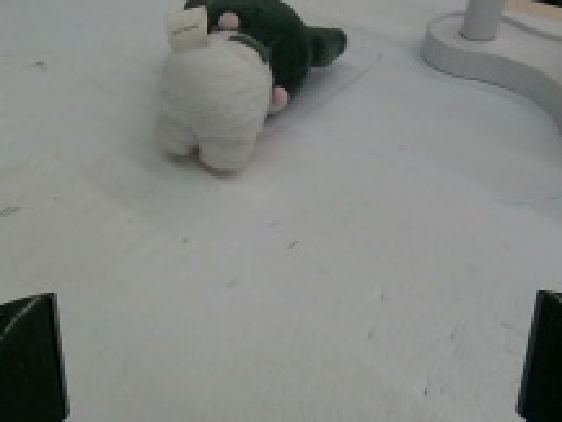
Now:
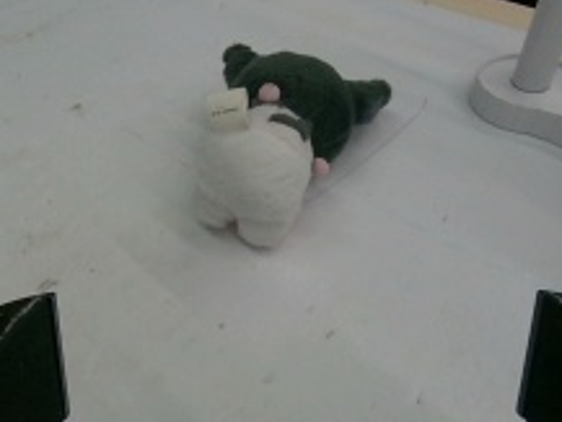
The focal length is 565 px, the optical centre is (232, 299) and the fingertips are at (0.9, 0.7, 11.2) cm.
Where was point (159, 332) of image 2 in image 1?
[122, 247]
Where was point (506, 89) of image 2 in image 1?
[456, 39]
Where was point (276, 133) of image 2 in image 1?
[236, 51]
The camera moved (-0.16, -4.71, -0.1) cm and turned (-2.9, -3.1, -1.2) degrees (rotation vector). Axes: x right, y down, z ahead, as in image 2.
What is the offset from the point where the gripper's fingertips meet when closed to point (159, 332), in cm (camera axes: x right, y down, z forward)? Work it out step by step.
Same point in image 1: (122, 247)
Lens distortion: small
With the camera's turn undone = (122, 247) rotated by (2.9, 3.1, 1.2) degrees = (154, 217)
Parallax in y = 217 - 332 = -115 px
Pixels from centre = 217 - 299 = -82 px
Depth = (focal length * move down - pixels from centre * move ahead) / parallax = (565 * (-4.71) - (-82) * (-0.1)) / (-115) = (-2661.15 - 8.2) / (-115) = -2669.35 / (-115) = 23.2 cm
Right of the camera = (x - centre x) * depth / focal length = (159 - 232) * 23.2 / 565 = -3.0 cm
Down from the camera = (y - centre y) * depth / focal length = (332 - 299) * 23.2 / 565 = 1.4 cm
Offset = (right, down, depth) - fingertips = (-3.0, 1.4, 23.2) - (0.9, 0.7, 11.2) = (-3.9, 0.7, 12.0) cm
Is that point where the fingertips would close? no
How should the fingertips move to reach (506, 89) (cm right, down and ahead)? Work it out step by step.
Same point in image 1: (456, 39)
Lens distortion: small
With the camera's turn undone = (456, 39) rotated by (2.9, 3.1, 1.2) degrees = (504, 2)
Parallax in y = 2 - 89 = -87 px
Pixels from centre = 2 - 299 = -297 px
Depth = (focal length * move down - pixels from centre * move ahead) / parallax = (565 * (-4.71) - (-297) * (-0.1)) / (-87) = (-2661.15 - 29.7) / (-87) = -2690.85 / (-87) = 30.9 cm
Right of the camera ~ 15.1 cm
Down from the camera ~ -11.6 cm
Offset = (right, down, depth) - fingertips = (15.1, -11.6, 30.9) - (0.9, 0.7, 11.2) = (14.2, -12.3, 19.7) cm
Is that point where the fingertips would close? no
